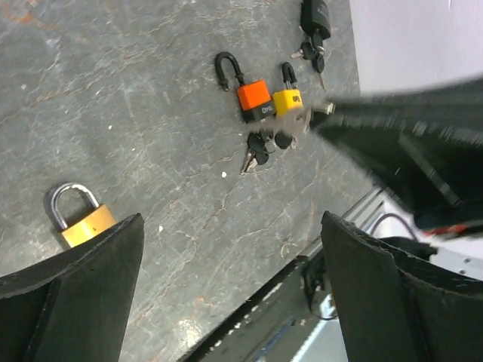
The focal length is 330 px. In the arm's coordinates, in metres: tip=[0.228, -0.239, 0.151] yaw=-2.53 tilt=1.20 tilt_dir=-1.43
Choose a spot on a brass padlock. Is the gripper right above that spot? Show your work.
Brass padlock: at (78, 233)
Spot straight below the gripper: (97, 219)
Offset right in the picture ≈ -0.014 m
Offset up in the picture ≈ -0.009 m
Picture right, in the arm's axes = (cos(yaw), sin(yaw)) = (cos(-2.53), sin(-2.53)) = (-0.819, -0.574)
Picture up, in the arm's axes = (-sin(yaw), cos(yaw)) = (0.574, -0.819)
Move = offset right * picture right + offset up * picture up = -0.014 * (-0.819, -0.574) + (-0.009) * (0.574, -0.819) = (0.006, 0.015) m
Goal = tip + move = (0.228, -0.239) + (0.006, 0.015) = (0.234, -0.224) m
Distance to move = sqrt(0.006^2 + 0.015^2) = 0.016 m
Lined up (within 0.02 m)? 0.016 < 0.02, so yes
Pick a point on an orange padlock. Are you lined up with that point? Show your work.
Orange padlock: at (253, 93)
Spot straight below the gripper: (97, 219)
Offset right in the picture ≈ 0.171 m
Offset up in the picture ≈ 0.140 m
Picture right, in the arm's axes = (cos(yaw), sin(yaw)) = (cos(-2.53), sin(-2.53)) = (-0.819, -0.574)
Picture up, in the arm's axes = (-sin(yaw), cos(yaw)) = (0.574, -0.819)
Move = offset right * picture right + offset up * picture up = 0.171 * (-0.819, -0.574) + 0.140 * (0.574, -0.819) = (-0.060, -0.213) m
Goal = tip + move = (0.228, -0.239) + (-0.060, -0.213) = (0.168, -0.452) m
Distance to move = sqrt((-0.060)^2 + (-0.213)^2) = 0.221 m
Lined up (within 0.02 m)? 0.221 >= 0.02, so no
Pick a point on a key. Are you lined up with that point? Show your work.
Key: at (306, 50)
Spot straight below the gripper: (97, 219)
Offset right in the picture ≈ 0.318 m
Offset up in the picture ≈ 0.252 m
Picture right, in the arm's axes = (cos(yaw), sin(yaw)) = (cos(-2.53), sin(-2.53)) = (-0.819, -0.574)
Picture up, in the arm's axes = (-sin(yaw), cos(yaw)) = (0.574, -0.819)
Move = offset right * picture right + offset up * picture up = 0.318 * (-0.819, -0.574) + 0.252 * (0.574, -0.819) = (-0.116, -0.389) m
Goal = tip + move = (0.228, -0.239) + (-0.116, -0.389) = (0.112, -0.628) m
Distance to move = sqrt((-0.116)^2 + (-0.389)^2) = 0.406 m
Lined up (within 0.02 m)? 0.406 >= 0.02, so no
